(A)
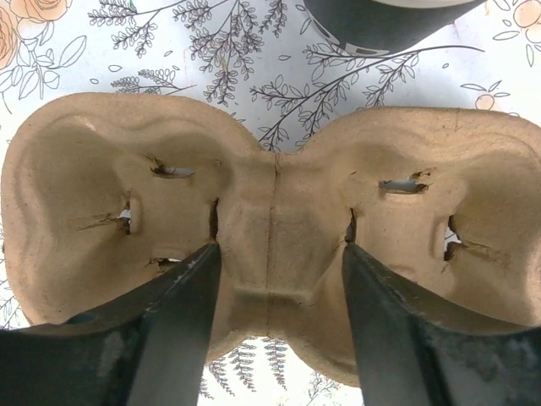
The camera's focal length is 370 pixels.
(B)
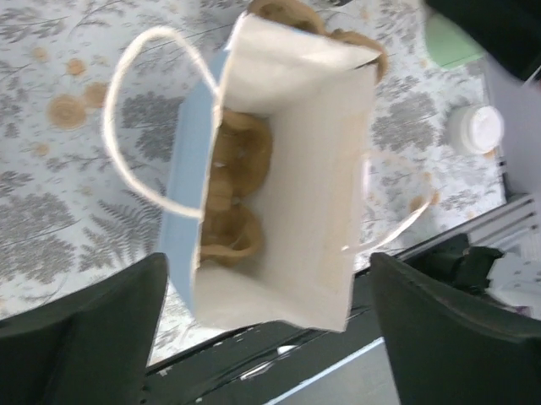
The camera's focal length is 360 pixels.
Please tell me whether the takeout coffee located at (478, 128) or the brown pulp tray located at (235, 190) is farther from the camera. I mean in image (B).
takeout coffee
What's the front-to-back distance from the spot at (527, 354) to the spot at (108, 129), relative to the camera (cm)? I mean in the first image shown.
9.6
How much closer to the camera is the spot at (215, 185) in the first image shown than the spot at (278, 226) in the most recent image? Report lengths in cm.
25.9
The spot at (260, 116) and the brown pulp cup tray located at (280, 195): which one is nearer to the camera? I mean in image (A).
brown pulp cup tray located at (280, 195)
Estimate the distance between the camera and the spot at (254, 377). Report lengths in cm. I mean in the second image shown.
52.9
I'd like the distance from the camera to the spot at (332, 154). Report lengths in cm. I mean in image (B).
33.0
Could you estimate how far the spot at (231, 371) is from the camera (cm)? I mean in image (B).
51.6
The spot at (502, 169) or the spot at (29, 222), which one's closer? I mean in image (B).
spot at (29, 222)
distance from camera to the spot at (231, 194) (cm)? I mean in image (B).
48.2
